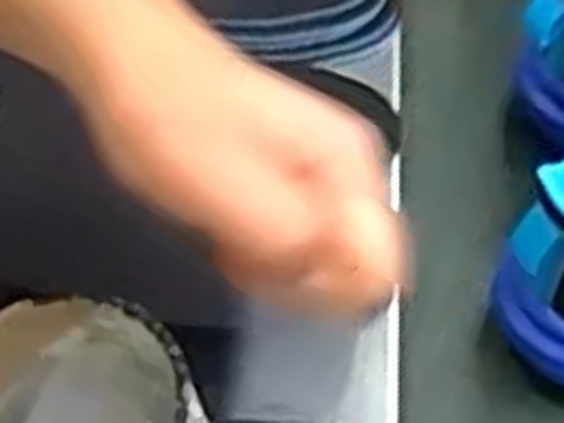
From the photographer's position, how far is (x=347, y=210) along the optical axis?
0.326 meters

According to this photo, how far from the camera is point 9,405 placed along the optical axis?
0.469 m

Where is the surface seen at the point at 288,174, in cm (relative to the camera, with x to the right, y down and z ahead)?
(0.2, -0.9, 32.2)

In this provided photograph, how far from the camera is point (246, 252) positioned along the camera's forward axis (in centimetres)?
32.7

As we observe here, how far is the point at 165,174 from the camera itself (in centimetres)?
33.2

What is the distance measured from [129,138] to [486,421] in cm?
27.2

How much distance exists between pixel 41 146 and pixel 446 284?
19.2 cm

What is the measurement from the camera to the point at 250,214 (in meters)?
0.321

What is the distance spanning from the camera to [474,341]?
0.572m

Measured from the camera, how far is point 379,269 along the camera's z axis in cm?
32.9

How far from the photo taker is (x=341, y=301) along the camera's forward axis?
1.086 feet

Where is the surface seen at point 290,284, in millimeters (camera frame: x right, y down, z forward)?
(2, 18, 327)

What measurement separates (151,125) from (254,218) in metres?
0.035

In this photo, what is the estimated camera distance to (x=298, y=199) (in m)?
0.321

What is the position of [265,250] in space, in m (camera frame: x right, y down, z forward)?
(-0.004, 0.009, 0.323)
